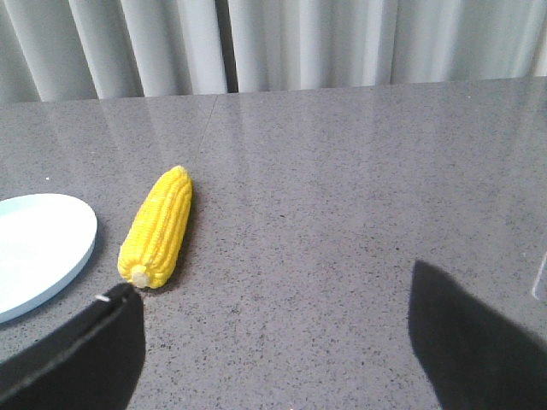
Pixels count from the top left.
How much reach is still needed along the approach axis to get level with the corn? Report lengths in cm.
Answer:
approx. 23.3 centimetres
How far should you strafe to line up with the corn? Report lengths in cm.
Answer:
11.0 centimetres to the left
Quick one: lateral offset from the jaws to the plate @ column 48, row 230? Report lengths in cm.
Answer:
25.0 centimetres to the left
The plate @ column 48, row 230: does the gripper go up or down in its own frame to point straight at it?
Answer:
down
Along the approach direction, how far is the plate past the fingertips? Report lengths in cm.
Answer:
approx. 32.3 centimetres
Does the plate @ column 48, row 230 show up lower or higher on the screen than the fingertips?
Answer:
higher
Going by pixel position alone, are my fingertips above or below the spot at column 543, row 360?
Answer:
above
